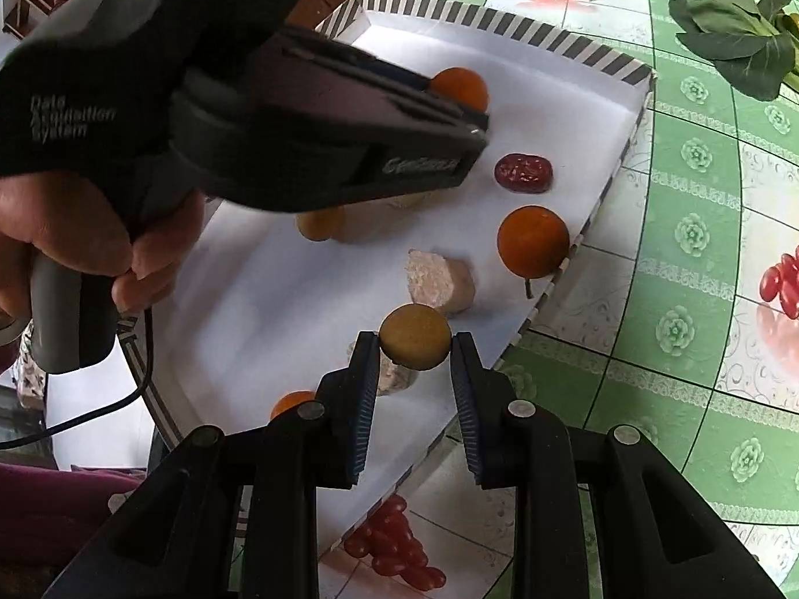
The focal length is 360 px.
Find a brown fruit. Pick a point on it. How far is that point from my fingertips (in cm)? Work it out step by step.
Where the fingertips would meet: pixel (415, 349), depth ≈ 12.9 cm
Brown fruit: pixel (414, 334), depth ≈ 11.7 cm
Forward = object depth − fingertip depth = 11.7 − 12.9 = -1.2 cm
Right of the fingertips ≈ 0.0 cm
Down from the fingertips ≈ -0.9 cm
Total distance = √(forward² + right² + down²) = √((-1.2)² + 0.0² + (-0.9)²) = 1.5 cm
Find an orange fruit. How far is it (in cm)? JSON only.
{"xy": [459, 84], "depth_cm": 15.6}
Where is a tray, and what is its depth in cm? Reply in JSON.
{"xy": [266, 311], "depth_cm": 20.2}
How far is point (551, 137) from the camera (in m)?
0.175
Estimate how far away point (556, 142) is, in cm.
17.3
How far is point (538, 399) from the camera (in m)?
0.142
